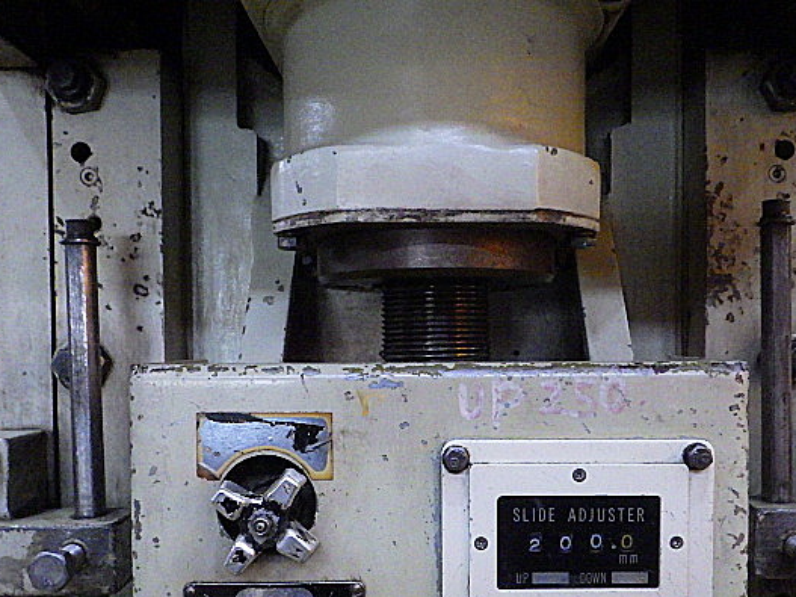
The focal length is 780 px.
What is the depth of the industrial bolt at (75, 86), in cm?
50.4
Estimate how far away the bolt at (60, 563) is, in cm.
44.3
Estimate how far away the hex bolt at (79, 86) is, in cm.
50.4
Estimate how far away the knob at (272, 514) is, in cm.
44.9
